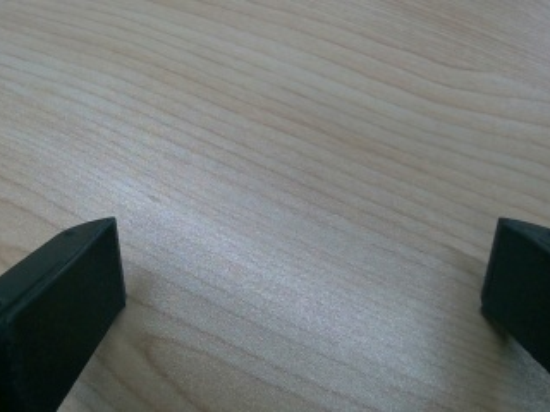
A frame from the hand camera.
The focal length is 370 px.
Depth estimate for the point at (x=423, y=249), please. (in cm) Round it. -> Close to 10 cm.
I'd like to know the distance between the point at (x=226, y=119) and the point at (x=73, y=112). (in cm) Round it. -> About 5 cm apart.
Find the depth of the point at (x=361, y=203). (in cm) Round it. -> Estimated at 11 cm.
